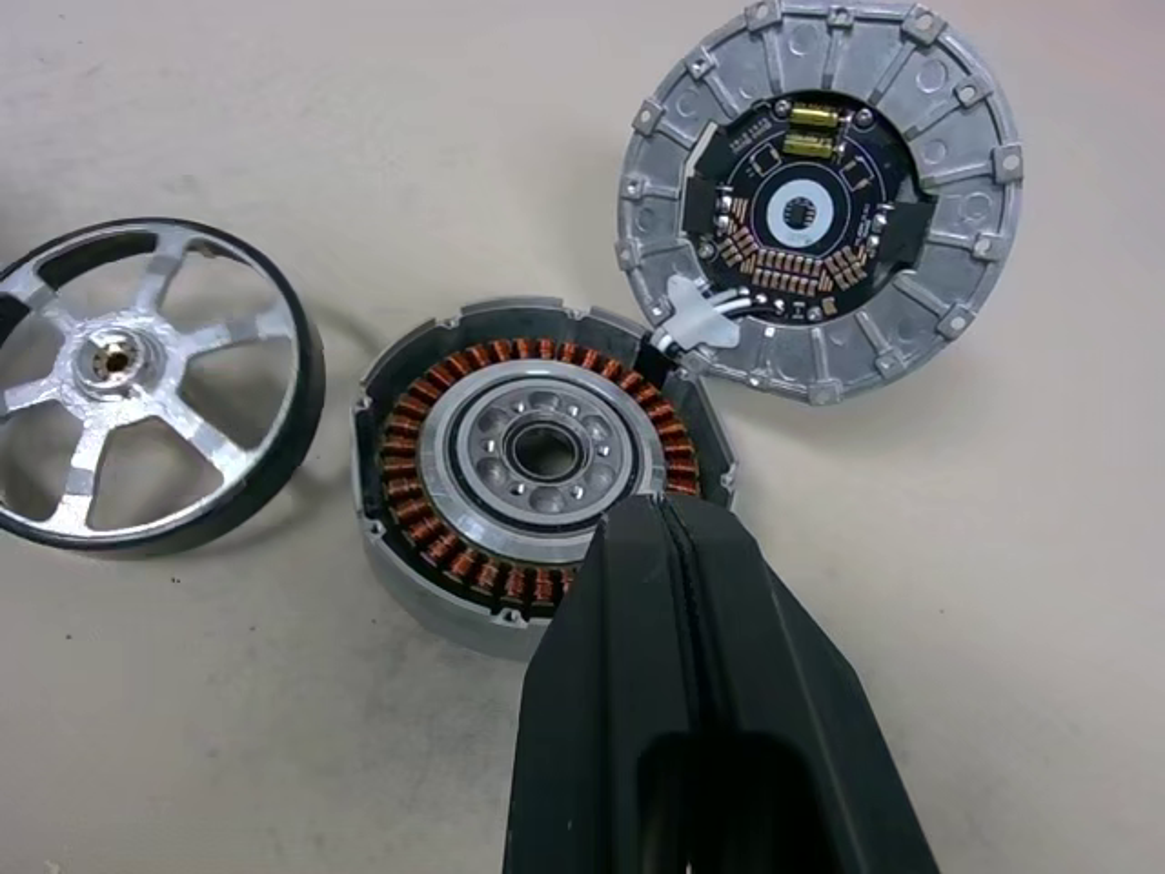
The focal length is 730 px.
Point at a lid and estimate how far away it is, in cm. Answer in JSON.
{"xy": [823, 181], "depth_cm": 16.9}
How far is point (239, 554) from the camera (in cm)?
17.4
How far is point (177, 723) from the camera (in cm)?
15.1
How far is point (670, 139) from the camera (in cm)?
17.8
